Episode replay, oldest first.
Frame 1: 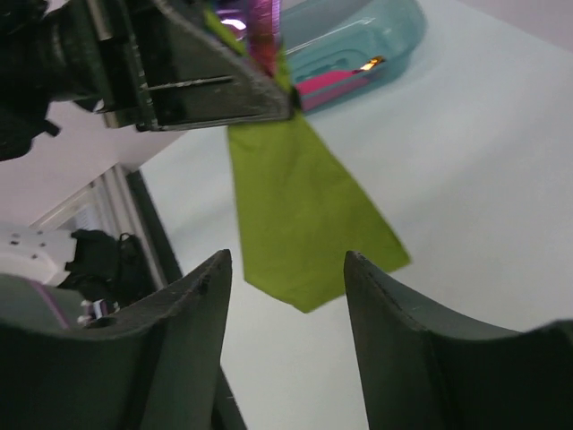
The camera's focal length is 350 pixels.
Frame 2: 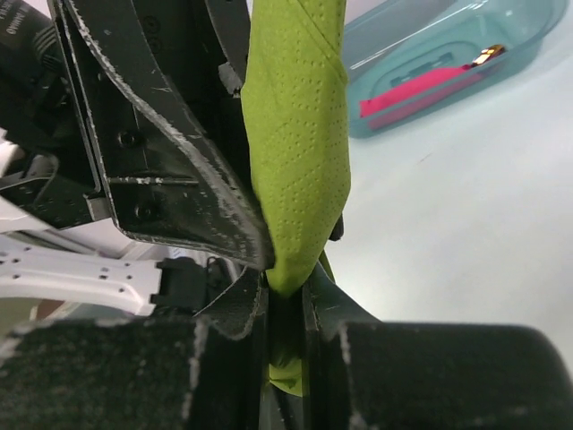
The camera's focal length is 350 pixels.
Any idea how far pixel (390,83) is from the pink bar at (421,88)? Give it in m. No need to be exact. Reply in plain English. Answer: Close to 0.09m.
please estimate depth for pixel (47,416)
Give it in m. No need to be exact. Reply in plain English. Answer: About 0.03m from the camera.
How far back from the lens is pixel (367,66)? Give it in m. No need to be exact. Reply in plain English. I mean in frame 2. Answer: 0.67m.
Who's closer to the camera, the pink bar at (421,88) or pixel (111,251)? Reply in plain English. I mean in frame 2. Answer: The pink bar at (421,88), by the look of it.
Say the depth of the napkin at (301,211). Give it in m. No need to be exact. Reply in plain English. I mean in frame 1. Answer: Its depth is about 0.21m.
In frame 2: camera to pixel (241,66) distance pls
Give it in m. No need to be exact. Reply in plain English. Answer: Somewhere near 0.14m.
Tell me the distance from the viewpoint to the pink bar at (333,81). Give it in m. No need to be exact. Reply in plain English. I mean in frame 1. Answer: Roughly 0.63m from the viewpoint.
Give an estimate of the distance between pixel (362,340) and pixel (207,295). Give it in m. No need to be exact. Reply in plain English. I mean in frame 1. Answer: That's roughly 0.05m.
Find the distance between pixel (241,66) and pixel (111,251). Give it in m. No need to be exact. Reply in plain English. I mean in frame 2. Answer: It's about 0.78m.
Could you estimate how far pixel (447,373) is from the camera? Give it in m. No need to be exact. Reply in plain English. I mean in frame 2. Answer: 0.03m, roughly.
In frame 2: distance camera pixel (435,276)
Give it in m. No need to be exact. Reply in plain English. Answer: Its depth is about 0.43m.
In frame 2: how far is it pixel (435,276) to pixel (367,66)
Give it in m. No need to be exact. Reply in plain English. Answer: They're about 0.44m apart.
